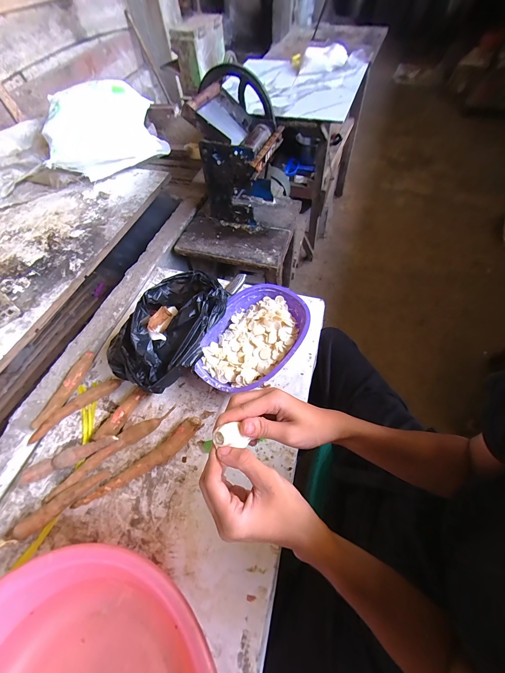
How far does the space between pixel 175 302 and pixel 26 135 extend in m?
1.418

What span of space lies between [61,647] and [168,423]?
13.68 inches

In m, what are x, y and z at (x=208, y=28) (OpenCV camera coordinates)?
(-0.208, -1.464, 1.254)

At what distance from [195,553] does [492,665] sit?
401 mm

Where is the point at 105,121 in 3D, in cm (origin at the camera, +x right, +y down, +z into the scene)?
(-59.9, -87.2, 107.2)

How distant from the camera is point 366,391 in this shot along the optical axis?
1.903 ft

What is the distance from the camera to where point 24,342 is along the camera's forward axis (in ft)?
2.290

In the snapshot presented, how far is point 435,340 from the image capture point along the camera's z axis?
1494 millimetres

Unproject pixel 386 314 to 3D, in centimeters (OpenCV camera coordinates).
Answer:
(74.2, -12.2, 145.9)

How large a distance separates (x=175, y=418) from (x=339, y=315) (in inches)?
43.22

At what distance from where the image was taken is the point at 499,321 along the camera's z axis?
147.4 centimetres

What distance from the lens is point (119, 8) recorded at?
5.632 feet

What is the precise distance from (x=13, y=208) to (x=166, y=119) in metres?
0.921

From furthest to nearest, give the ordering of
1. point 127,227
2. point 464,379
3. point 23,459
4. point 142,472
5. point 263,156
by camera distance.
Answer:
point 464,379, point 127,227, point 263,156, point 23,459, point 142,472

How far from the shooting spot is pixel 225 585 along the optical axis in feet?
1.419

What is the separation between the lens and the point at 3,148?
1.222m

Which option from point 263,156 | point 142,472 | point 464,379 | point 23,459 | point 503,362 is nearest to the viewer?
point 142,472

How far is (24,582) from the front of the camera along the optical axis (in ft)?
1.266

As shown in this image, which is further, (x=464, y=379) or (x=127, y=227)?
(x=464, y=379)

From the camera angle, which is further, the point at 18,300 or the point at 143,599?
the point at 18,300

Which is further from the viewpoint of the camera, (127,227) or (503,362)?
(503,362)

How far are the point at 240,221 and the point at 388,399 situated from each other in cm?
71.1

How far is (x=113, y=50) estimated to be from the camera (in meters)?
1.714
